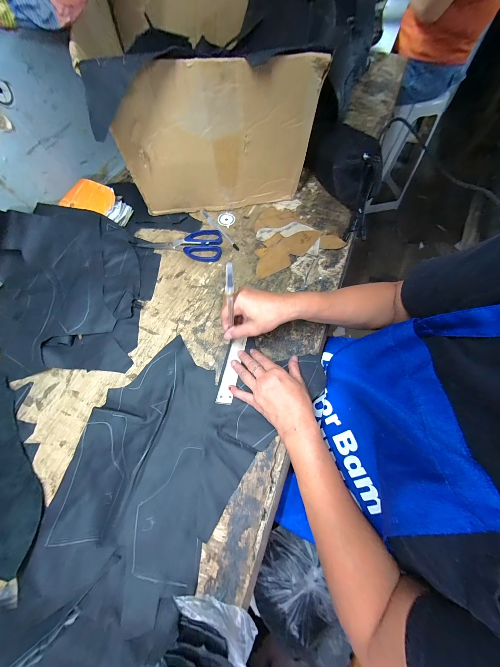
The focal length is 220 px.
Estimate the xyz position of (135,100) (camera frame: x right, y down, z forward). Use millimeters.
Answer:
(-163, -331, 307)

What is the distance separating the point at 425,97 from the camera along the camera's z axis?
997 millimetres

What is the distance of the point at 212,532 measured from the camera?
27.7cm

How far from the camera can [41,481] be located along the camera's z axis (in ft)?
0.986

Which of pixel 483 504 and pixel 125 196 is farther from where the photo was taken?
pixel 125 196

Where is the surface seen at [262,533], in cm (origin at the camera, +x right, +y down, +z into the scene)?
(1.7, 26.2, 28.3)

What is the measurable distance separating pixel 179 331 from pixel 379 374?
1.038ft

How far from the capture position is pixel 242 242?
0.477 meters

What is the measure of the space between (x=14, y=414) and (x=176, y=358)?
0.841 ft

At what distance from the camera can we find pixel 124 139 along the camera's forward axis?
0.350m

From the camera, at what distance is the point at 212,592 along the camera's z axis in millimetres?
255

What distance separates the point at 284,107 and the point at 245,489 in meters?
0.591

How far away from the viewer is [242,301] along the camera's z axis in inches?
11.95

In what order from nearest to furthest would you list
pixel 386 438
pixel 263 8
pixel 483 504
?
pixel 483 504
pixel 386 438
pixel 263 8

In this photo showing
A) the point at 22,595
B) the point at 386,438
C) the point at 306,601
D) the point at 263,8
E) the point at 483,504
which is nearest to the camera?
the point at 483,504

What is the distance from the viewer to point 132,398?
0.341 m

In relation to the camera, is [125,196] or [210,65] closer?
[210,65]

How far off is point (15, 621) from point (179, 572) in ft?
0.569

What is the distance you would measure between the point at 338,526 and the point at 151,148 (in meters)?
0.592

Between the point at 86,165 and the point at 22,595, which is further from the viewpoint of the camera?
the point at 86,165

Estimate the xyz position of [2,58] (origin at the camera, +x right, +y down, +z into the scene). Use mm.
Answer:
(-388, -429, 338)

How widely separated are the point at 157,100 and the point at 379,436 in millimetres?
532

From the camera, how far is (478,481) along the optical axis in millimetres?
142
